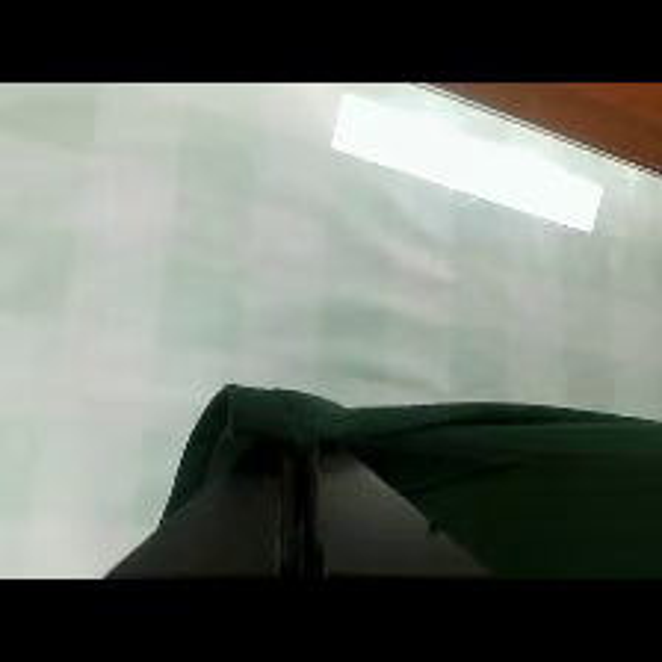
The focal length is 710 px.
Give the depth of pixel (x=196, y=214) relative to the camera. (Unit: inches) 13.0 inches.
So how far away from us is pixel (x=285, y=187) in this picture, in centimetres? 35.4 centimetres.
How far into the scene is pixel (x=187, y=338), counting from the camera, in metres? 0.315 metres.
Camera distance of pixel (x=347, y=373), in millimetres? 344 millimetres.
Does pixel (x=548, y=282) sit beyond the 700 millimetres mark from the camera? No.
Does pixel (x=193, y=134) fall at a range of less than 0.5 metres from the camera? Yes.
